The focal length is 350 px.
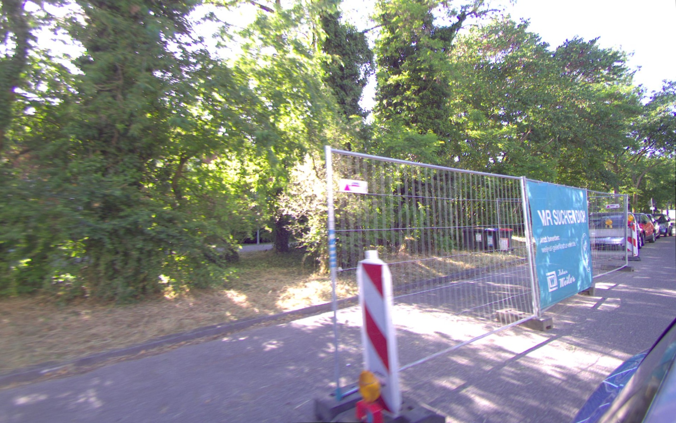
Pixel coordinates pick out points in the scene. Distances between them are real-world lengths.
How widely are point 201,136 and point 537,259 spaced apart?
18.9 ft

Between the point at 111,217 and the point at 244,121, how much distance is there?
8.64ft

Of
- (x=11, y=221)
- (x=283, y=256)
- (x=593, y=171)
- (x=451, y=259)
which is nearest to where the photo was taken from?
(x=11, y=221)

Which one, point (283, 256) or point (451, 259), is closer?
point (451, 259)

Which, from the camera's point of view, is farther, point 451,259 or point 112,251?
point 451,259

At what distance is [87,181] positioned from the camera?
5.15 metres

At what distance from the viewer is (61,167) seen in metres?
5.53

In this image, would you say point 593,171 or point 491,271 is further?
point 593,171

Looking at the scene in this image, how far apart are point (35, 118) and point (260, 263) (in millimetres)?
5954

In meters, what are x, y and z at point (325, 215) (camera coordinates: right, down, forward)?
(-0.18, 0.19, 8.14)

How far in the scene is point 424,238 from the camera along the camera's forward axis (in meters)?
12.4

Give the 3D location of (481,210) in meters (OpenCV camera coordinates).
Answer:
(6.44, 0.15, 15.26)

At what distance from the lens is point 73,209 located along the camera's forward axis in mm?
4861

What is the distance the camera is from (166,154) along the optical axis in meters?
6.15

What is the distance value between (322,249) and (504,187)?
10.2 metres

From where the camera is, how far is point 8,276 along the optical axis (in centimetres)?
502

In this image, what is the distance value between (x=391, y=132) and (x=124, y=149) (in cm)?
598

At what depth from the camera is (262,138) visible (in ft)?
17.6

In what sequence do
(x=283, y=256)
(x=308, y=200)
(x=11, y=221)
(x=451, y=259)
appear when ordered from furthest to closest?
(x=283, y=256) > (x=451, y=259) > (x=308, y=200) > (x=11, y=221)

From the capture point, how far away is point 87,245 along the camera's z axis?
569cm

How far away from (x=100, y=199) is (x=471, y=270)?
27.9 ft

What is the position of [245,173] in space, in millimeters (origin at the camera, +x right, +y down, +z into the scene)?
(-1939, -724, 7710)

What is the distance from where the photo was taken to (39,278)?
19.0ft
